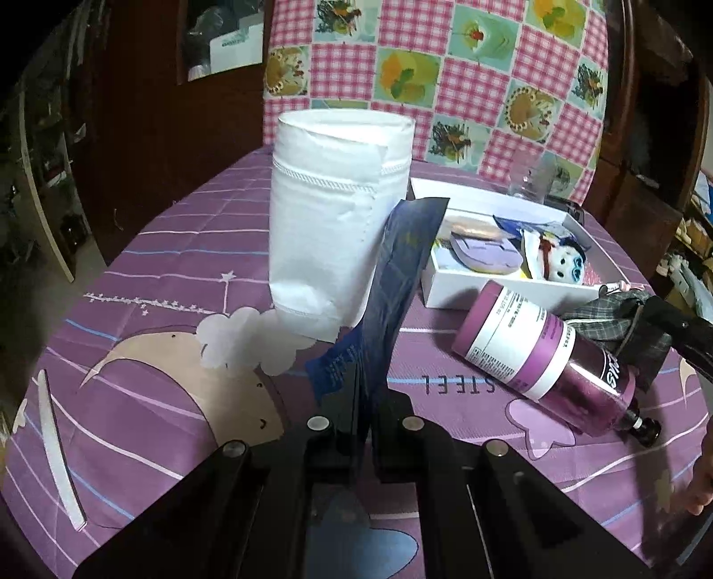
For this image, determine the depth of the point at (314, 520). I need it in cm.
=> 10
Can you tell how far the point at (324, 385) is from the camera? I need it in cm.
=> 15
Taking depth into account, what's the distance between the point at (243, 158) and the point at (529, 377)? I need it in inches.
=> 25
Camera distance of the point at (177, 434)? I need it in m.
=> 0.13
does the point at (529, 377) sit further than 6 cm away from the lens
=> Yes.
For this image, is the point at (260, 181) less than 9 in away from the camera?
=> No.
